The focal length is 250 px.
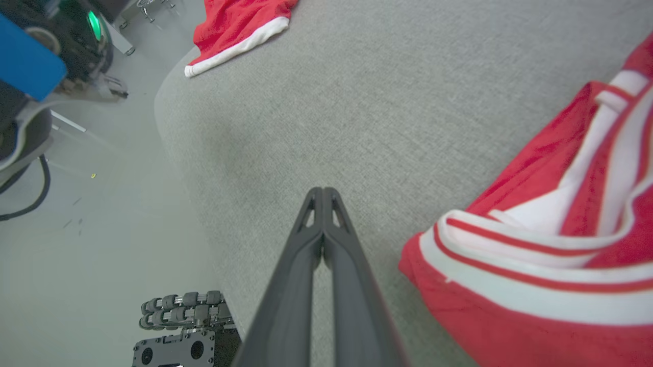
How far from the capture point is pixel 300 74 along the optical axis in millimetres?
238

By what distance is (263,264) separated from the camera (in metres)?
0.171

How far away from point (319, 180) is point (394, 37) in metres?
0.143

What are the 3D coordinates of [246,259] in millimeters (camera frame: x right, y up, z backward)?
(-57, -57, -180)

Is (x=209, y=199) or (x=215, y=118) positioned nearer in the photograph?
(x=209, y=199)

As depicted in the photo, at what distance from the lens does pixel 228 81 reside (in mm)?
292

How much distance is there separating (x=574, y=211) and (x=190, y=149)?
0.311m

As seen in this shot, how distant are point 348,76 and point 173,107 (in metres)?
0.256

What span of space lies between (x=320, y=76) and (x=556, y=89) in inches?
6.65

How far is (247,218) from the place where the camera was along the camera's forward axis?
195 mm

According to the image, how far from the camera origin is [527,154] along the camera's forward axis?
12.4cm

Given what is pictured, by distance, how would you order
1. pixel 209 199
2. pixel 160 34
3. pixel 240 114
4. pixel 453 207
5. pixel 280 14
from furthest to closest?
pixel 160 34 > pixel 280 14 > pixel 240 114 > pixel 209 199 > pixel 453 207

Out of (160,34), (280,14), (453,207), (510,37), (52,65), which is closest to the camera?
(52,65)

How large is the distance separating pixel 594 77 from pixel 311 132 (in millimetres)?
181

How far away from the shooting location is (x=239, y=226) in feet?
0.639

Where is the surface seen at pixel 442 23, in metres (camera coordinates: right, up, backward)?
(0.096, 0.130, -0.202)

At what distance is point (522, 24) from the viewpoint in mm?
174

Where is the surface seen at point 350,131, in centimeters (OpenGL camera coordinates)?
(1.9, 3.6, -18.4)

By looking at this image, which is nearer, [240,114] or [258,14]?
[240,114]

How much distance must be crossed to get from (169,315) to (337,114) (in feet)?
1.261

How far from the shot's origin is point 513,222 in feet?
0.360

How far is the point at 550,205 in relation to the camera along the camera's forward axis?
10.7 cm

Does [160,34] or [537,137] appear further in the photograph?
[160,34]
